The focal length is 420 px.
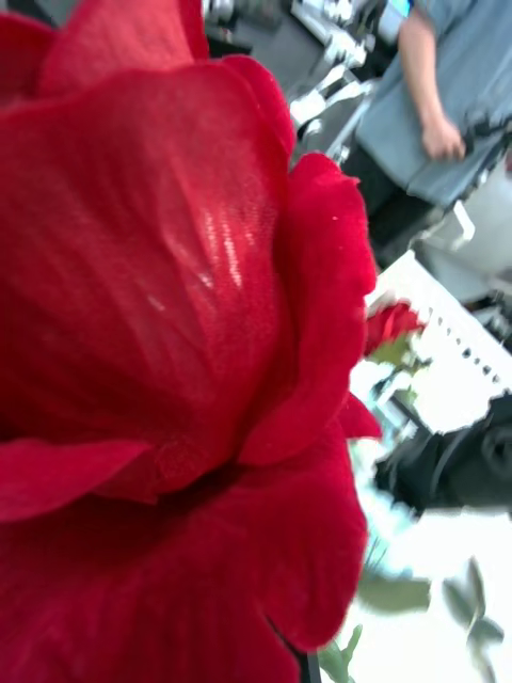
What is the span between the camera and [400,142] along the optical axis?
3.681 feet

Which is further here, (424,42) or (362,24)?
(362,24)

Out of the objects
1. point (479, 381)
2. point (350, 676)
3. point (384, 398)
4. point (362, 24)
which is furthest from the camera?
point (362, 24)

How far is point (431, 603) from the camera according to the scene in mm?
501

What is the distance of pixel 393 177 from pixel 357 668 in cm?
114.6

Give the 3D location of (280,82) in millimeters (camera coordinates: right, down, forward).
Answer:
(236, -2330, 3725)

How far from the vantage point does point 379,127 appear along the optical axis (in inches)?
45.00

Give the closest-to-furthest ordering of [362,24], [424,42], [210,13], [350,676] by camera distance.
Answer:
1. [350,676]
2. [424,42]
3. [362,24]
4. [210,13]

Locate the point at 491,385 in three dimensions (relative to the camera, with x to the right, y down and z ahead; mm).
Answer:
(438, 81, 766)

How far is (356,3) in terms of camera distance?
176.0 centimetres

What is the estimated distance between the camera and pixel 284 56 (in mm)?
4256

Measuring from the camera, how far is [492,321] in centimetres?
107.9

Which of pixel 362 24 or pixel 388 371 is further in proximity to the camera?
pixel 362 24

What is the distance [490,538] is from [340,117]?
183.4 cm

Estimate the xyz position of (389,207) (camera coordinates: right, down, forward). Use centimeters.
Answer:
(41.2, -40.7, 126.1)

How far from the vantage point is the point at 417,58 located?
957 millimetres

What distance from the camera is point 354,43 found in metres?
1.835

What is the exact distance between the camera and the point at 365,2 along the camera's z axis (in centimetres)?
175.1

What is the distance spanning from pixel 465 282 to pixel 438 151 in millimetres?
921

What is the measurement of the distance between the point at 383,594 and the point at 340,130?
6.485 ft

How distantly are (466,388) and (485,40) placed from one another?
763 mm

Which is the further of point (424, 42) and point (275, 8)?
point (275, 8)

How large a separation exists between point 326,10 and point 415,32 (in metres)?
1.106
